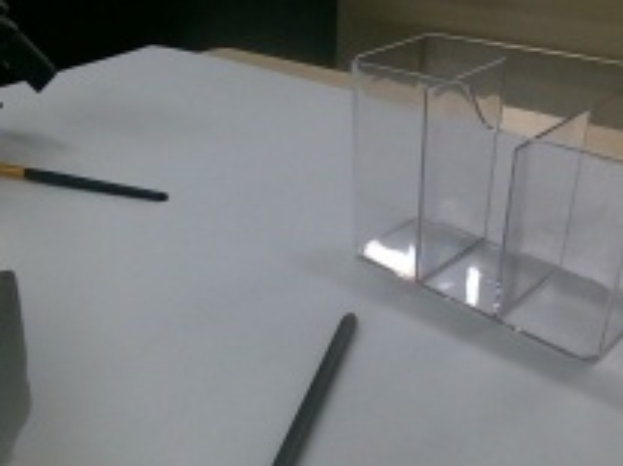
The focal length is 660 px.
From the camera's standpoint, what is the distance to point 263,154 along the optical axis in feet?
1.51

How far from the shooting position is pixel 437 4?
1.68 metres

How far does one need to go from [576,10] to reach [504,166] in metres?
1.40

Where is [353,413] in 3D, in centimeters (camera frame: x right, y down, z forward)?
(1.5, 6.6, 23.9)

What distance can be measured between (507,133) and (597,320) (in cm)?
7.8

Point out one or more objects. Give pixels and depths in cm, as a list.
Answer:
- gold ferrule (7, 172): 43.5 cm

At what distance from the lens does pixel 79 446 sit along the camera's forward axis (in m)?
0.23

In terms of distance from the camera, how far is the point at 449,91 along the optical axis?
256 millimetres

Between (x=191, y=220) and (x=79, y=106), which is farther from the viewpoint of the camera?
(x=79, y=106)

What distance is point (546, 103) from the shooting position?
29.1 cm

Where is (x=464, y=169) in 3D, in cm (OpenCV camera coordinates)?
(6.1, -2.5, 26.5)

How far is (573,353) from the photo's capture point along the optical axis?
0.858 ft

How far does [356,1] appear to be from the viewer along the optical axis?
72.31 inches

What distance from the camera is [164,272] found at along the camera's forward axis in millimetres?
329

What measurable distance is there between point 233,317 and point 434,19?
1.57 m

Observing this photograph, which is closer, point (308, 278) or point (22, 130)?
point (308, 278)

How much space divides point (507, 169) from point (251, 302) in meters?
0.13

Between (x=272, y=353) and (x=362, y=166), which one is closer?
(x=272, y=353)
